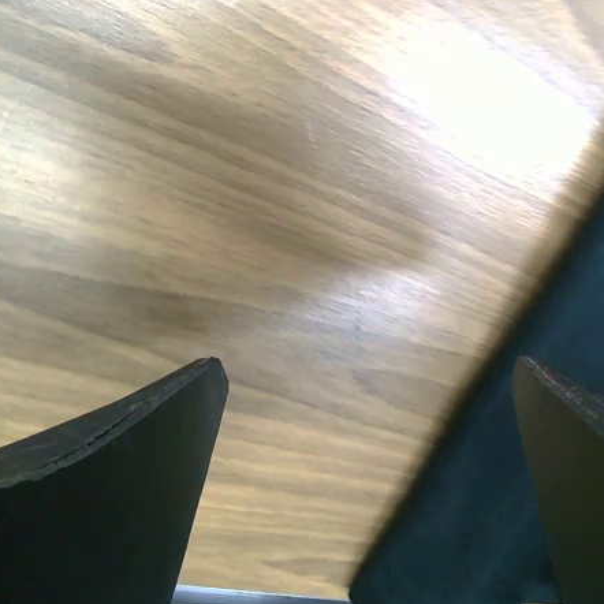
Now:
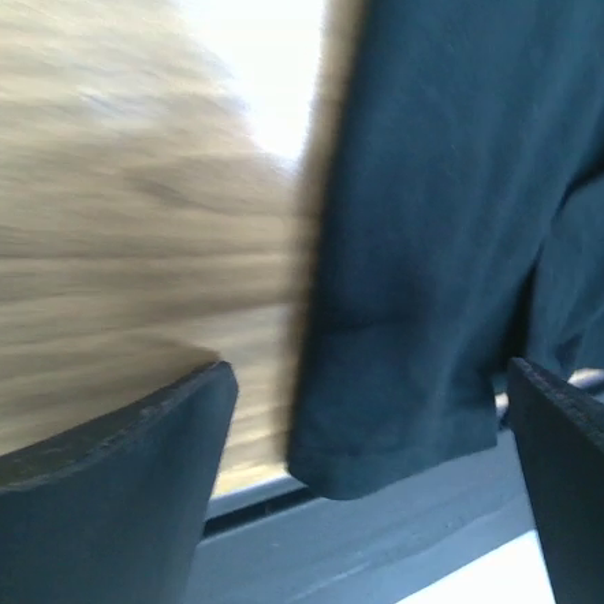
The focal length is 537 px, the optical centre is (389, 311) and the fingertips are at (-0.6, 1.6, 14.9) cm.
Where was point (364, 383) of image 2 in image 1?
[430, 548]
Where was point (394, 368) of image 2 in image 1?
[457, 544]
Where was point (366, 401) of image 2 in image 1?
[427, 562]
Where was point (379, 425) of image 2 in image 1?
[430, 585]
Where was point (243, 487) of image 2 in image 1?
[305, 595]
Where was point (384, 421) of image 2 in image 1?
[436, 583]
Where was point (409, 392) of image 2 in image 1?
[461, 567]
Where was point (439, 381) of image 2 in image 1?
[486, 569]
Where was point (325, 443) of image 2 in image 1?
[389, 584]
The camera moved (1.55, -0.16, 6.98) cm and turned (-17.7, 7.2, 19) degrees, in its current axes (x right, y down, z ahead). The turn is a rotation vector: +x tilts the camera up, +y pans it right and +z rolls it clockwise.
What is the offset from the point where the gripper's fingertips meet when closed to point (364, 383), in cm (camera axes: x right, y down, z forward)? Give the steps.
Match in image 1: (430, 548)
Lens distortion: small
Without the rotation = (430, 548) rotated by (17.7, -7.2, -19) degrees = (405, 357)
Parallax in x = 405 - 364 = 41 px
Pixels from centre = 405 - 389 = 16 px
Depth = (focal length · move right - pixels from centre · move ahead) / parallax = (537 · 1.55 - 16 · 6.98) / 41 = (832.35 - 111.68) / 41 = 720.67 / 41 = 17.6 cm
Right of the camera = (x - centre x) · depth / focal length = (364 - 389) · 17.6 / 537 = -0.8 cm
Down from the camera = (y - centre y) · depth / focal length = (383 - 311) · 17.6 / 537 = 2.4 cm
From the fingertips = (right, down, depth) - fingertips = (-0.8, 2.4, 17.6) - (-0.6, 1.6, 14.9) = (-0.2, 0.8, 2.7) cm
Between the fingers? no
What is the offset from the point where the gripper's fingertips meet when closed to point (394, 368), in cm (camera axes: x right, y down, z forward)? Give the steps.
Match in image 1: (457, 544)
Lens distortion: small
Without the rotation = (457, 544) rotated by (17.7, -7.2, -19) degrees = (427, 345)
Parallax in x = 427 - 394 = 33 px
Pixels from centre = 427 - 389 = 38 px
Depth = (focal length · move right - pixels from centre · move ahead) / parallax = (537 · 1.55 - 38 · 6.98) / 33 = (832.35 - 265.24) / 33 = 567.11 / 33 = 17.2 cm
Right of the camera = (x - centre x) · depth / focal length = (394 - 389) · 17.2 / 537 = 0.2 cm
Down from the camera = (y - centre y) · depth / focal length = (368 - 311) · 17.2 / 537 = 1.8 cm
From the fingertips = (right, down, depth) - fingertips = (0.2, 1.8, 17.2) - (-0.6, 1.6, 14.9) = (0.8, 0.2, 2.3) cm
Between the fingers? no
